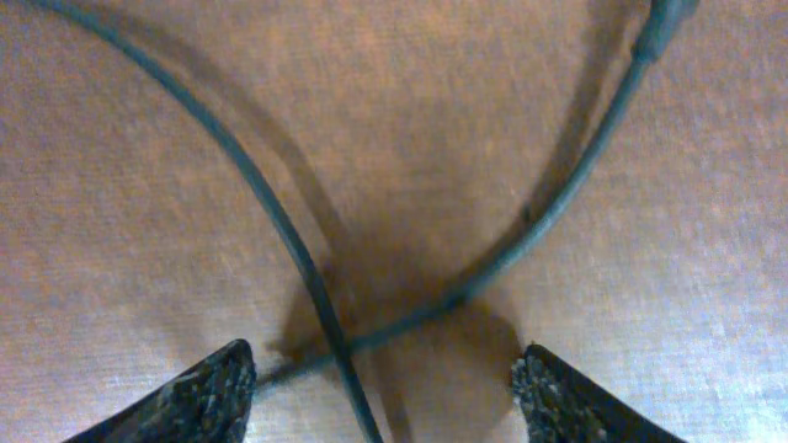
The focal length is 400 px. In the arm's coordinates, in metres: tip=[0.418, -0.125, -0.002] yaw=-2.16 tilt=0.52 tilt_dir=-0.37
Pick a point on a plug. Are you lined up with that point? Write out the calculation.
Plug: pixel (658, 22)
Going straight down, the gripper lands at: (395, 352)
Offset right in the picture ≈ 0.066 m
Offset up in the picture ≈ 0.085 m
Picture right, in the arm's axes = (cos(yaw), sin(yaw)) = (cos(-2.16), sin(-2.16)) = (-0.556, -0.831)
Picture up, in the arm's axes = (-sin(yaw), cos(yaw)) = (0.831, -0.556)
Move = offset right × picture right + offset up × picture up = 0.066 × (-0.556, -0.831) + 0.085 × (0.831, -0.556) = (0.034, -0.102) m
New position = tip + move = (0.418, -0.125) + (0.034, -0.102) = (0.452, -0.227) m
Distance to move = √(0.034² + (-0.102)²) = 0.108 m
Lined up (within 0.02 m)? 0.108 ≥ 0.02, so no
